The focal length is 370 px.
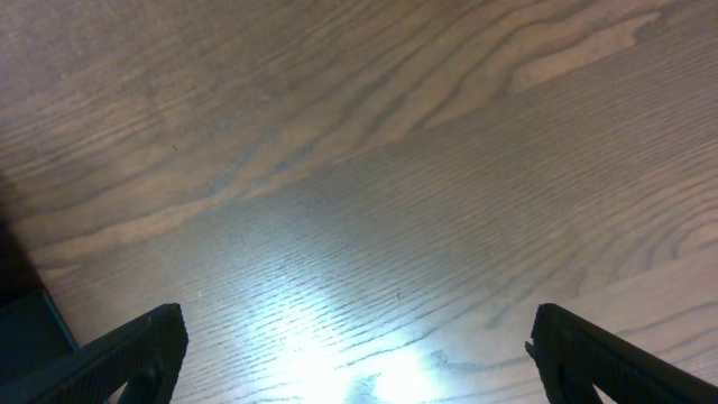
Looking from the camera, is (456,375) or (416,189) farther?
(456,375)

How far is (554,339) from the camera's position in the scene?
0.279 ft

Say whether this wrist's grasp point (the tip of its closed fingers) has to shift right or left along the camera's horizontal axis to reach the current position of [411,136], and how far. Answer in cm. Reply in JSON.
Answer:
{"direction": "right", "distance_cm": 4.3}

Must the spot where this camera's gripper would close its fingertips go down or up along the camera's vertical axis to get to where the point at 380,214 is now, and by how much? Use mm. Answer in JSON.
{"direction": "up", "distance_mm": 23}

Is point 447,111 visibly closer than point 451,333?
Yes

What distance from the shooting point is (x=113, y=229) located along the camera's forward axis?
28.8cm

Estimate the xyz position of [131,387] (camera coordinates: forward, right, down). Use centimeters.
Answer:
(8.1, -5.1, 4.2)

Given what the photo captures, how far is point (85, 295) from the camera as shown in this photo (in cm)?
29.7

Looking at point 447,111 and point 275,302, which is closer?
point 447,111

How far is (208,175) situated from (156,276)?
0.314ft

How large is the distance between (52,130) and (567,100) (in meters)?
0.40

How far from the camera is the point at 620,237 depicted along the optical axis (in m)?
0.30

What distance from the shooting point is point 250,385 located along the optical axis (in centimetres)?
31.5

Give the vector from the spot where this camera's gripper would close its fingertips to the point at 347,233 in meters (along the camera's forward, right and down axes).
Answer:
(0.198, -0.007, -0.008)

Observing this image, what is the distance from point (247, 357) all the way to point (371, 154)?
0.20 metres

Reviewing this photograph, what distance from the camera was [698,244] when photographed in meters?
0.30

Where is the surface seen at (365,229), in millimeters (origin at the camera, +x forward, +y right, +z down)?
(293, 8, 23)

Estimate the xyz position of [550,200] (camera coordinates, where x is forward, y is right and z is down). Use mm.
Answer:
(292, 157, 0)

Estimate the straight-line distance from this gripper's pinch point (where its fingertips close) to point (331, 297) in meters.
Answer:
0.21

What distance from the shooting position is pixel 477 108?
0.28 metres

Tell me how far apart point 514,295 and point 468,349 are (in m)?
0.06

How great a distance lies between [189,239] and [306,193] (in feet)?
0.34

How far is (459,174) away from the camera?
28.7 cm

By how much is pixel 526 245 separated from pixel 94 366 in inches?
11.80

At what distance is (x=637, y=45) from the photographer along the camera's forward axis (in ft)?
0.89
